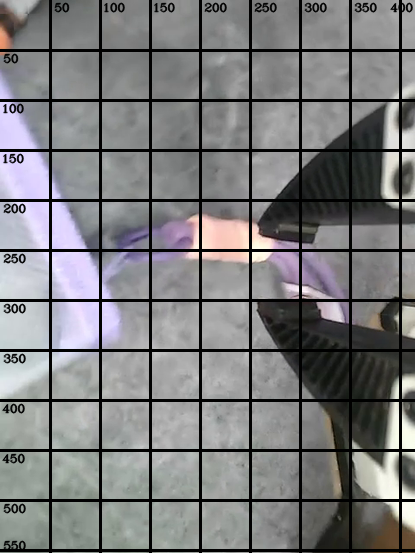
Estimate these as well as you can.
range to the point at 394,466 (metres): 0.072
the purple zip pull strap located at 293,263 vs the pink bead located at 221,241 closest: pink bead
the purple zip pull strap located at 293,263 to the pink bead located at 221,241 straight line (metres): 0.041
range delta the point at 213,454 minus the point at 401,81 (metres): -0.041
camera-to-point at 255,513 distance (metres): 0.171
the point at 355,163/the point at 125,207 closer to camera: point at 355,163
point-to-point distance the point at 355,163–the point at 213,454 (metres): 0.125
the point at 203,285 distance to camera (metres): 0.150
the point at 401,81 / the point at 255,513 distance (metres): 0.218
